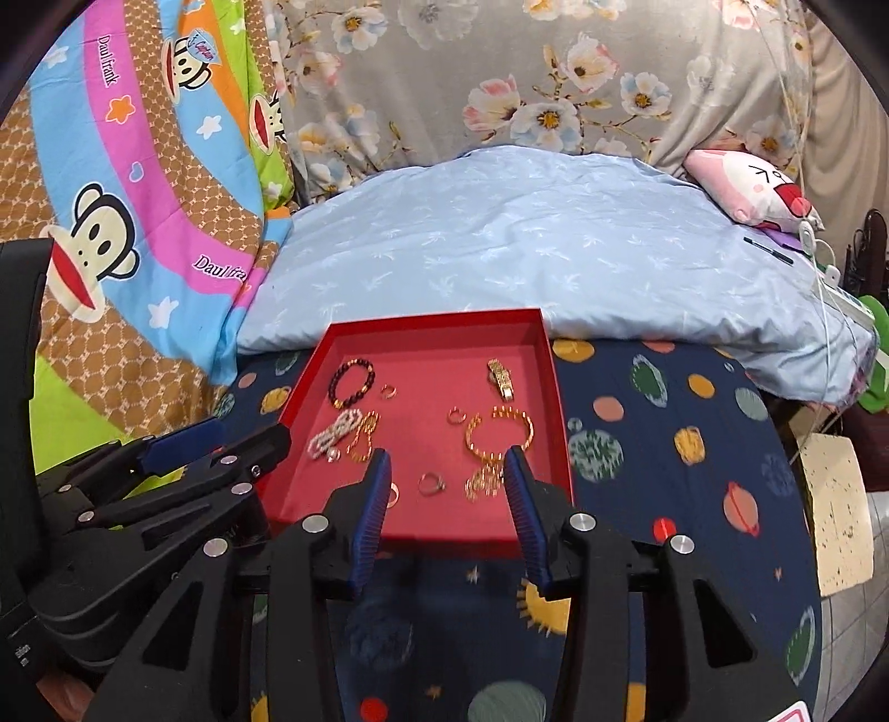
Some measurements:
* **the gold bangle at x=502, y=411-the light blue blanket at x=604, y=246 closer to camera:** the gold bangle
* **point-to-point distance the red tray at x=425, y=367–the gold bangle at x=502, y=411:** 105 mm
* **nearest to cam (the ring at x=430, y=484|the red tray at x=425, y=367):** the ring
